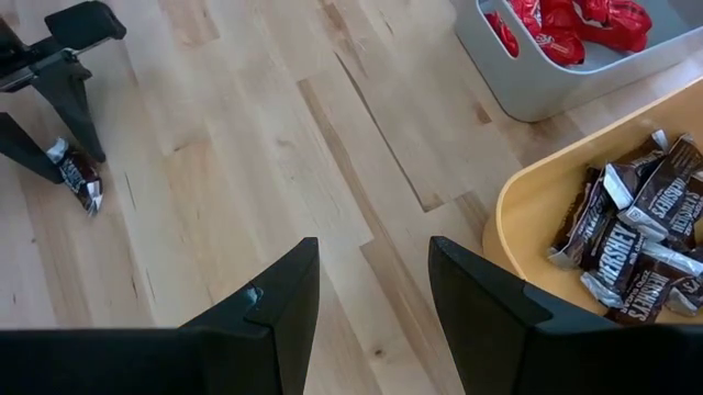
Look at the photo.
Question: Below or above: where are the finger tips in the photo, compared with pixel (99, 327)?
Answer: The finger tips appear above pixel (99, 327) in the photo.

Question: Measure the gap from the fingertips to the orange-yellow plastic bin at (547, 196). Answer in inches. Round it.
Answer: About 8 in straight-line.

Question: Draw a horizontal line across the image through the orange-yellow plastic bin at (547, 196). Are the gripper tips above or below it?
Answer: In the image, the gripper tips are below the orange-yellow plastic bin at (547, 196).

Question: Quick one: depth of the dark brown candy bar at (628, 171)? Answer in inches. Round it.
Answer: About 10 in.

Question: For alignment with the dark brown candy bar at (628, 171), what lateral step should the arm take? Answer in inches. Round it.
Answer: Roughly 7 in to the right for the dark brown candy bar at (628, 171).

